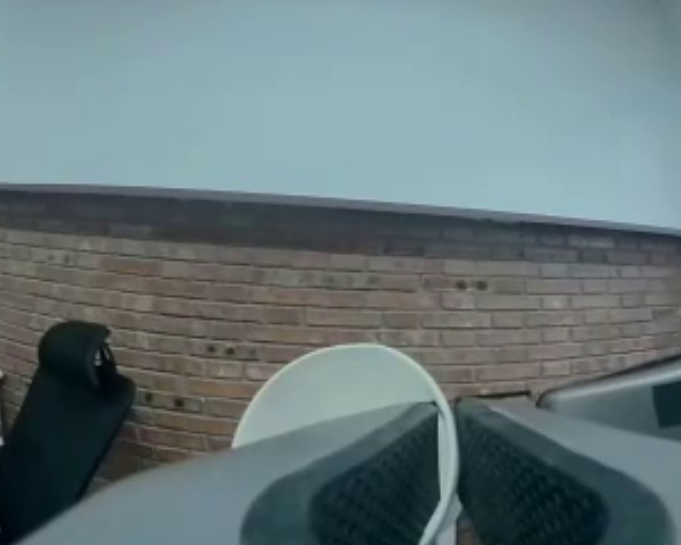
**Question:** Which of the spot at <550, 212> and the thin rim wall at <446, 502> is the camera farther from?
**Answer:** The spot at <550, 212> is the farther one.

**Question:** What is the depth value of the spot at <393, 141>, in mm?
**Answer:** I'd estimate 988 millimeters.

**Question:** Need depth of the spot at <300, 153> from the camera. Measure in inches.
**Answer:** About 39.3 inches from the camera.

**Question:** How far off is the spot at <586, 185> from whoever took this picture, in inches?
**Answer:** About 36.8 inches from the camera.

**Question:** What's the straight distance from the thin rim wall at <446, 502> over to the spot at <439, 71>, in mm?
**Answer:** Best guess: 1209 millimeters.

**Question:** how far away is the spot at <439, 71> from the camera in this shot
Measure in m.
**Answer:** That's 1.005 meters.

